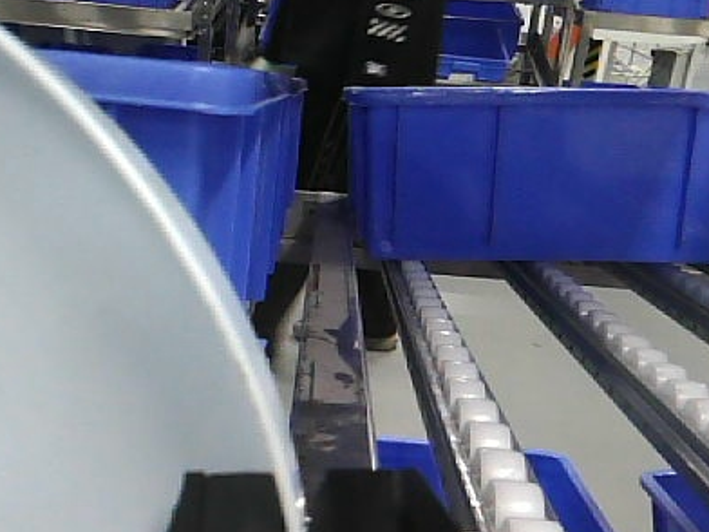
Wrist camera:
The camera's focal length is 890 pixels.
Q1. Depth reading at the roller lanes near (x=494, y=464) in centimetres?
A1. 43.8 centimeters

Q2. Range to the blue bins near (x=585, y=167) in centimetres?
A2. 92.4 centimeters

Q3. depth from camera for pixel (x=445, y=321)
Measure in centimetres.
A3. 69.5 centimeters

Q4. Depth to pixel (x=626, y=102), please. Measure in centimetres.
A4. 89.3 centimeters

